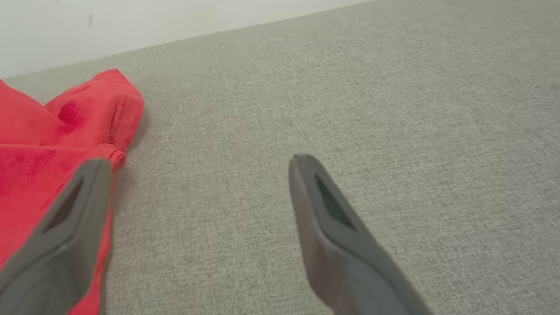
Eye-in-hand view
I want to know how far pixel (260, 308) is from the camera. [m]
About 0.186 meters.
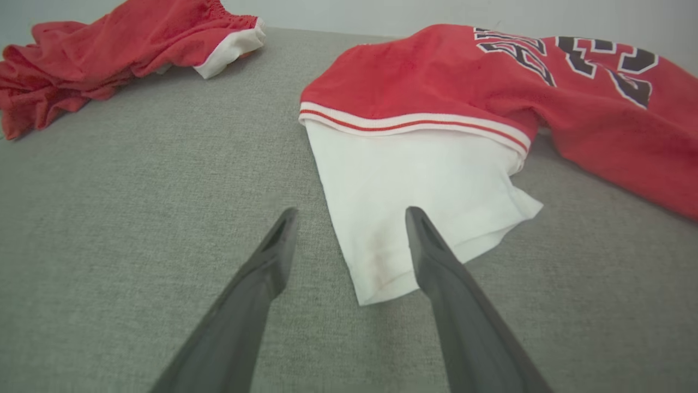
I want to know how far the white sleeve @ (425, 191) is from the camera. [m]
About 0.165 meters.
